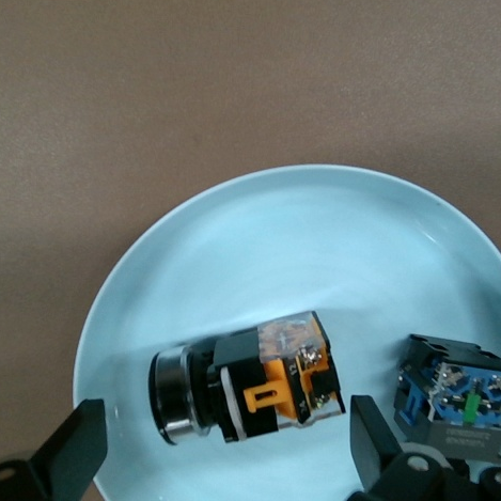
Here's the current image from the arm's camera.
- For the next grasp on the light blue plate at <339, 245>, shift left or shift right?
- For the light blue plate at <339, 245>, it's right.
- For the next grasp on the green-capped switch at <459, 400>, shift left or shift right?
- For the green-capped switch at <459, 400>, it's right.
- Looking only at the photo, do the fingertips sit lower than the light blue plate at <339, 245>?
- Yes.
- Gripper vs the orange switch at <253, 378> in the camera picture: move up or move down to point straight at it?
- Up, toward the orange switch at <253, 378>.
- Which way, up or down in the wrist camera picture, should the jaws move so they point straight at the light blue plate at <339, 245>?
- Go up.
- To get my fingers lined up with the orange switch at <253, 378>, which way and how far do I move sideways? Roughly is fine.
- Looks like 1 cm right.
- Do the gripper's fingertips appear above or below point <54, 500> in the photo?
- In the photo, the gripper's fingertips are above point <54, 500>.
